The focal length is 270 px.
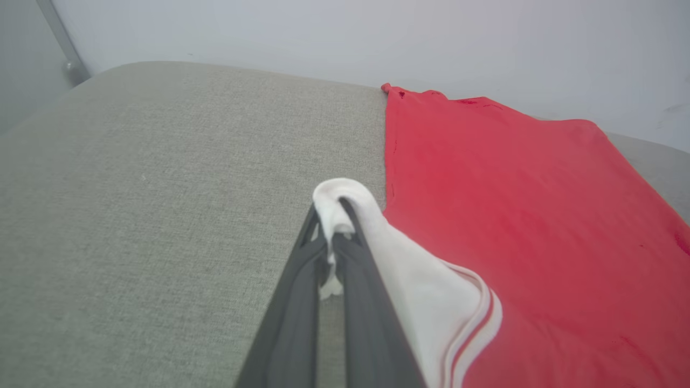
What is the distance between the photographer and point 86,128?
0.863ft

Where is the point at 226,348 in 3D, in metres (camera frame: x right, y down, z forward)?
(-0.067, 0.095, 0.150)

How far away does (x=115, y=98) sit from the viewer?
1.010 ft

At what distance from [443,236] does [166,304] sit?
204 mm

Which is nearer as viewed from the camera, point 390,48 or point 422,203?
point 422,203

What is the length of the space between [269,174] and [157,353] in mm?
148

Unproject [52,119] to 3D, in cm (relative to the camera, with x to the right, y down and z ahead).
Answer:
(-31.8, -7.1, 27.4)

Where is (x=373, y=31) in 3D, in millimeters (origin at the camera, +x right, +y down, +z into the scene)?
(61, -305, 523)

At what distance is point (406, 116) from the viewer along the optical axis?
35.3cm

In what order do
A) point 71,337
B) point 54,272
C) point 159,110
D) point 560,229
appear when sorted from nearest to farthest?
point 71,337 < point 54,272 < point 560,229 < point 159,110

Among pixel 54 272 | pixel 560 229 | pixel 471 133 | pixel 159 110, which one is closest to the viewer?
pixel 54 272

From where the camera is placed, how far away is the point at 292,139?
0.928ft

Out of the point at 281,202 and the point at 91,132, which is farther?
the point at 91,132

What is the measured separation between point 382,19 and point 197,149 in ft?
1.443

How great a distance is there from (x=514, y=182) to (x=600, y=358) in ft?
0.544

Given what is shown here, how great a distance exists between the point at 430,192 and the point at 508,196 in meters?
0.083

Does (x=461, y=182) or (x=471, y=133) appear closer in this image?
(x=461, y=182)

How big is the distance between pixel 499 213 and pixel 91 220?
0.340 metres

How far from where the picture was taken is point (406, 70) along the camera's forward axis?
1.876ft

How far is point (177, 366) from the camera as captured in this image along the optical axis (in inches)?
5.54

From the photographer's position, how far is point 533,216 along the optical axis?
9.80 inches

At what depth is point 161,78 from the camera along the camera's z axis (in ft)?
1.173

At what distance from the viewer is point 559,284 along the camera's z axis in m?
0.205
